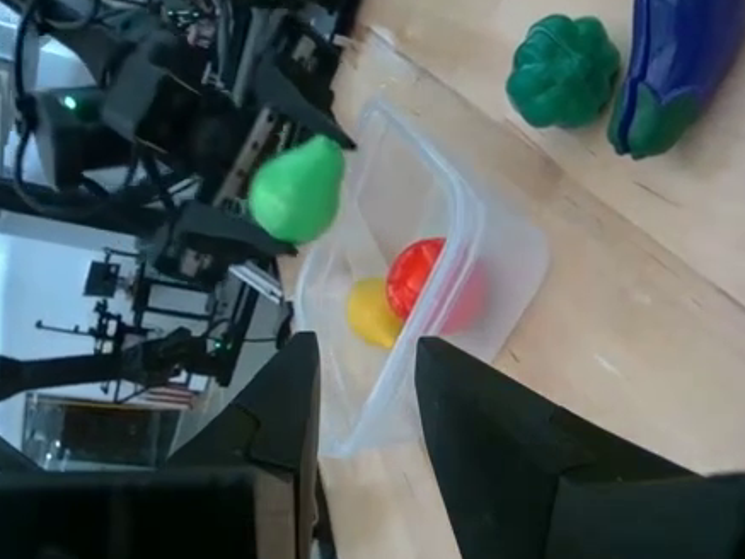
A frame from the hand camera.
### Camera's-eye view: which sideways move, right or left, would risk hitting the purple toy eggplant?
right

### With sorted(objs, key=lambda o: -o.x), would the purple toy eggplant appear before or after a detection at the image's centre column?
before

